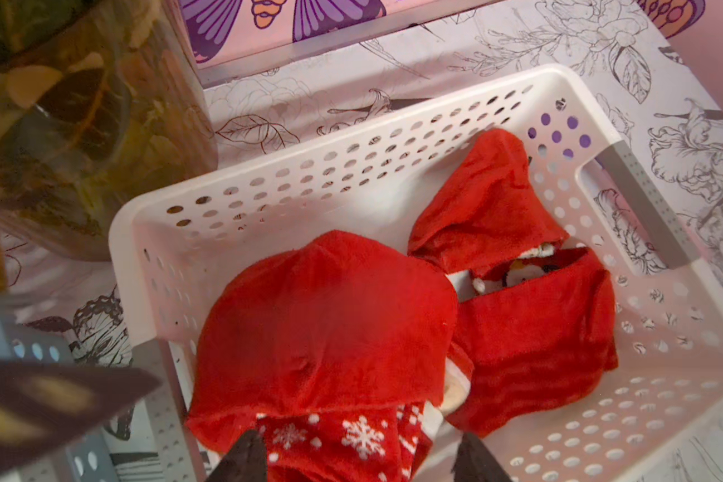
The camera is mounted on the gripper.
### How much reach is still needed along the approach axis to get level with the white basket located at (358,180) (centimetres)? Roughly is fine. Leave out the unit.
19

